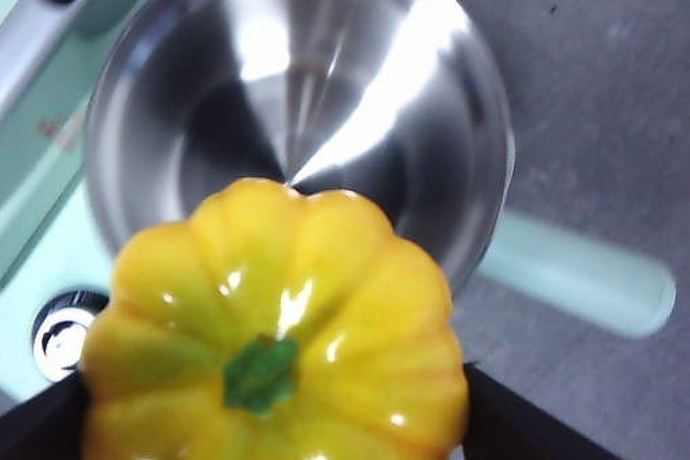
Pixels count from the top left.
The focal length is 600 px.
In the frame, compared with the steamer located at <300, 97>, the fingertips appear lower.
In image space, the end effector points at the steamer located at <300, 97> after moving up.
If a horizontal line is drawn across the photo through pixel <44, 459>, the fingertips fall above it.
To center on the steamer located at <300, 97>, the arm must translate right.
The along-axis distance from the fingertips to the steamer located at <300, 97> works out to 16.4 centimetres.
